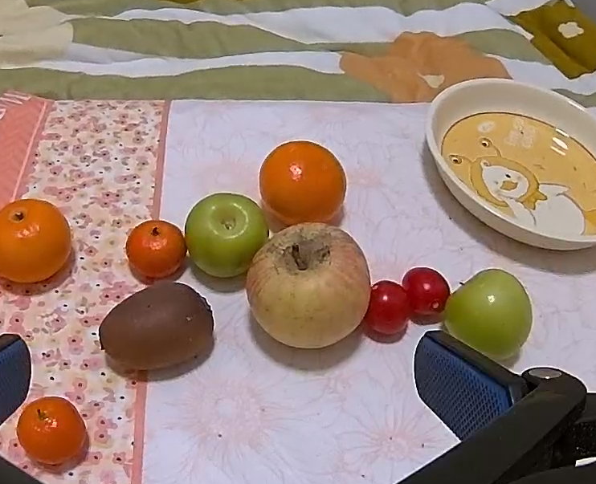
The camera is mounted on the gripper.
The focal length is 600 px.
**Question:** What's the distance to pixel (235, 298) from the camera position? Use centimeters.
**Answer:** Roughly 38.7 centimeters.

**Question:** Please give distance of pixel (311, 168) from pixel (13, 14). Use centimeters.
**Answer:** Roughly 80.2 centimeters.

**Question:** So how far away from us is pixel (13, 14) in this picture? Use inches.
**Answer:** Roughly 36.2 inches.

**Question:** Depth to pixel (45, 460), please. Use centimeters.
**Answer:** Roughly 28.4 centimeters.

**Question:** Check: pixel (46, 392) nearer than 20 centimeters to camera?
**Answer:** No.

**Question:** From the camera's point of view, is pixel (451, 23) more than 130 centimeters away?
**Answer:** No.

